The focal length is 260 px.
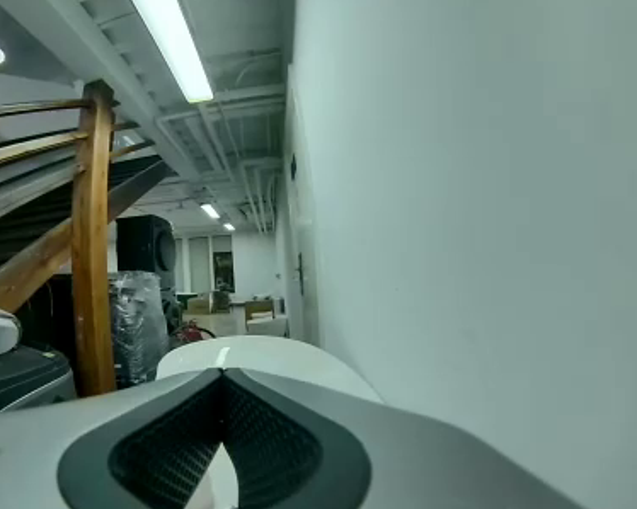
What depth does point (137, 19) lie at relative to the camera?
0.890 meters

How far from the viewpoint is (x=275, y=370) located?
2.333 feet

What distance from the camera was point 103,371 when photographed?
964 mm

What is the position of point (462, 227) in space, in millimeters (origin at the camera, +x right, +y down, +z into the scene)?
(174, -31, 315)

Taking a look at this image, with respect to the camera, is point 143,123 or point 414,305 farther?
point 143,123

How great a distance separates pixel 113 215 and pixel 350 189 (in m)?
1.578

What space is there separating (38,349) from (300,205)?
1.663 meters

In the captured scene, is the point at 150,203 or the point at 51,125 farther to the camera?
the point at 150,203

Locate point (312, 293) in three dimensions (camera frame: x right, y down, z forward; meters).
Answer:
(-0.030, 0.226, 1.524)

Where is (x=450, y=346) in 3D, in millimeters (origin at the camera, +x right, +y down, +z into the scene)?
(179, 118, 342)

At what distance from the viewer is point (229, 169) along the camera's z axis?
2.700 metres

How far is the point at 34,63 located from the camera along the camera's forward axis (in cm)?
111.1

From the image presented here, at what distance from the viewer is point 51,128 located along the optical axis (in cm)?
160.4

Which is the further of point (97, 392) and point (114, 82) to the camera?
point (114, 82)

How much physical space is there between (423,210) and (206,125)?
1951mm

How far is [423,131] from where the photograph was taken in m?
0.360

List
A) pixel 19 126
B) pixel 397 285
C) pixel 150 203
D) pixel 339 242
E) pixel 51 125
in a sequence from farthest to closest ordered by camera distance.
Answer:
pixel 150 203
pixel 51 125
pixel 19 126
pixel 339 242
pixel 397 285

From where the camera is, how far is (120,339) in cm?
131.9

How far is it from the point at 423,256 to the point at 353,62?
1.468 ft

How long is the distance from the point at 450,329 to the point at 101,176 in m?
1.608

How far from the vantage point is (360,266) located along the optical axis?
27.02 inches

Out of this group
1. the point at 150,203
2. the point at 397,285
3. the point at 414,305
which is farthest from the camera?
the point at 150,203

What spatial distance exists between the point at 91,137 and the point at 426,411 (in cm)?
175.7
